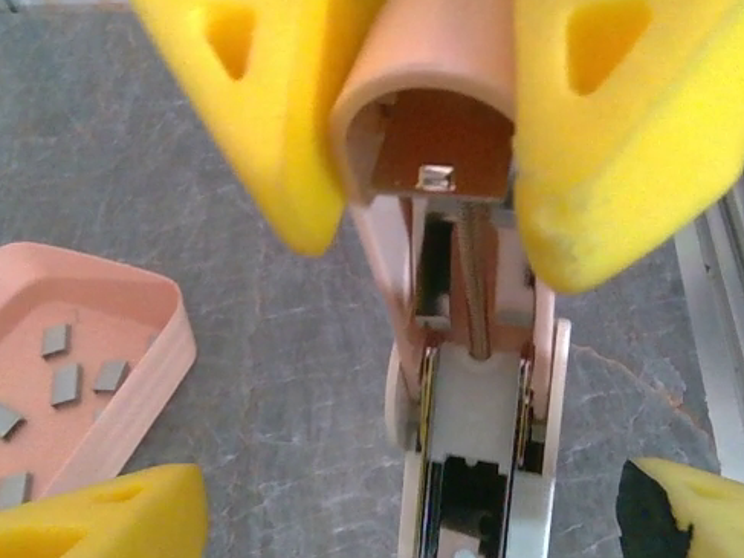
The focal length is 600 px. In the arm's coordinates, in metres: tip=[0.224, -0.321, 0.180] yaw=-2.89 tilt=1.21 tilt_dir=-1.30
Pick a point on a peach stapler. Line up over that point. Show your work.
Peach stapler: at (433, 84)
Where the gripper would land: (409, 491)
Offset right in the picture ≈ 0.007 m
Offset up in the picture ≈ 0.006 m
Picture right, in the arm's axes = (cos(yaw), sin(yaw)) = (cos(-2.89), sin(-2.89)) = (-0.969, -0.249)
Picture up, in the arm's axes = (-sin(yaw), cos(yaw)) = (0.249, -0.969)
Move = offset right × picture right + offset up × picture up = 0.007 × (-0.969, -0.249) + 0.006 × (0.249, -0.969) = (-0.005, -0.008) m
Target = tip + move = (0.224, -0.321) + (-0.005, -0.008) = (0.219, -0.329) m
Length of the move = √((-0.005)² + (-0.008)²) = 0.009 m
Lined up before the move (within 0.02 m)? 0.009 < 0.02, so yes
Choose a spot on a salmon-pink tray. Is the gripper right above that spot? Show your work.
Salmon-pink tray: at (150, 361)
Where the gripper would land: (409, 491)
Offset right in the picture ≈ -0.129 m
Offset up in the picture ≈ 0.118 m
Picture right, in the arm's axes = (cos(yaw), sin(yaw)) = (cos(-2.89), sin(-2.89)) = (-0.969, -0.249)
Picture up, in the arm's axes = (-sin(yaw), cos(yaw)) = (0.249, -0.969)
Move = offset right × picture right + offset up × picture up = -0.129 × (-0.969, -0.249) + 0.118 × (0.249, -0.969) = (0.154, -0.082) m
Target = tip + move = (0.224, -0.321) + (0.154, -0.082) = (0.378, -0.403) m
Length of the move = √(0.154² + (-0.082)²) = 0.174 m
Lined up (within 0.02 m)? 0.174 ≥ 0.02, so no
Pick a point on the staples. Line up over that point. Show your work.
Staples: at (66, 382)
Where the gripper would land: (409, 491)
Offset right in the picture ≈ -0.190 m
Offset up in the picture ≈ 0.129 m
Picture right, in the arm's axes = (cos(yaw), sin(yaw)) = (cos(-2.89), sin(-2.89)) = (-0.969, -0.249)
Picture up, in the arm's axes = (-sin(yaw), cos(yaw)) = (0.249, -0.969)
Move = offset right × picture right + offset up × picture up = -0.190 × (-0.969, -0.249) + 0.129 × (0.249, -0.969) = (0.216, -0.078) m
Target = tip + move = (0.224, -0.321) + (0.216, -0.078) = (0.440, -0.399) m
Length of the move = √(0.216² + (-0.078)²) = 0.230 m
Lined up before the move (within 0.02 m)? 0.230 ≥ 0.02, so no
